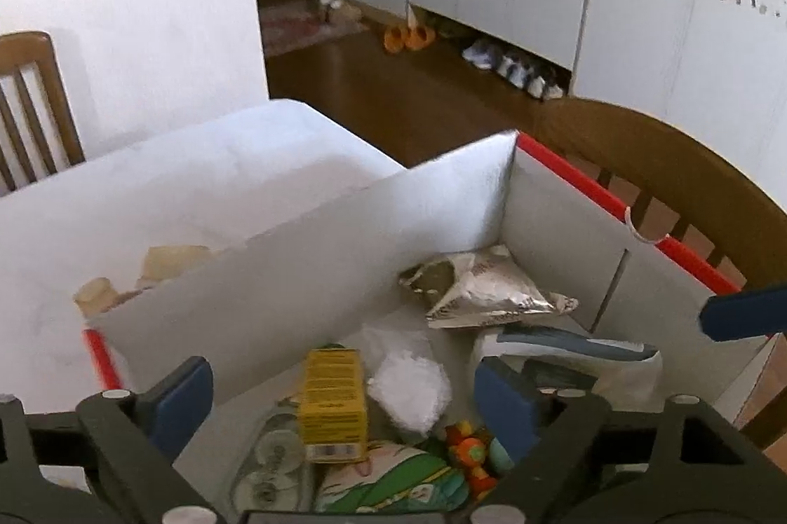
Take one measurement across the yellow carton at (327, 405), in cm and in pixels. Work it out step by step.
Actual size: about 3.3 cm
Endpoints: (298, 405), (367, 405)
Apparent size = 367 - 298 = 69 px
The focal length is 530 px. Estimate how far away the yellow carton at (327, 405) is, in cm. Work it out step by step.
Distance from the camera = focal length * actual size / apparent size = 530 * 3.3 / 69 = 25.3 cm
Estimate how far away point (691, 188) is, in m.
0.463
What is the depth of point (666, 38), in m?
1.459
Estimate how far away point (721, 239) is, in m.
0.441
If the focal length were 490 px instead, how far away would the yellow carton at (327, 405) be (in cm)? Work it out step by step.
Distance from the camera = focal length * actual size / apparent size = 490 * 3.3 / 69 = 23.4 cm
